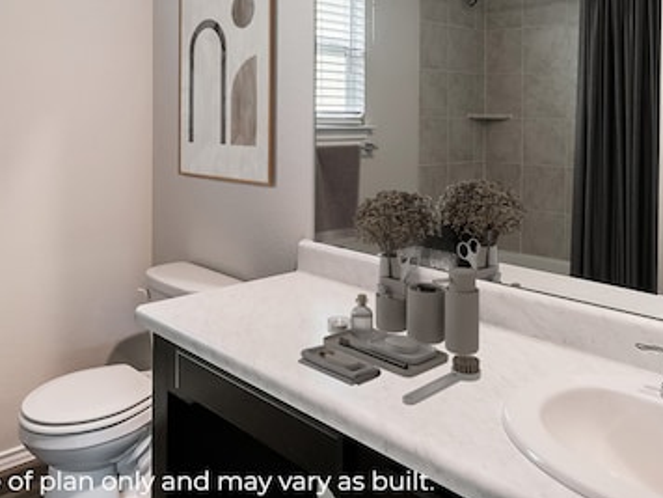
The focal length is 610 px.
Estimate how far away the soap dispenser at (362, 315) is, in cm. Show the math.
Edges: (361, 293), (361, 332)
True size ≈ 8.4 cm
Size in pixels = 332 - 293 = 39 px
Distance = focal length * true size / size in pixels = 610 * 8.4 / 39 = 131.4 cm
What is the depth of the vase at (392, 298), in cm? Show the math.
Edges: (391, 256), (391, 332)
True size ≈ 16.8 cm
Size in pixels = 332 - 256 = 76 px
Distance = focal length * true size / size in pixels = 610 * 16.8 / 76 = 134.8 cm
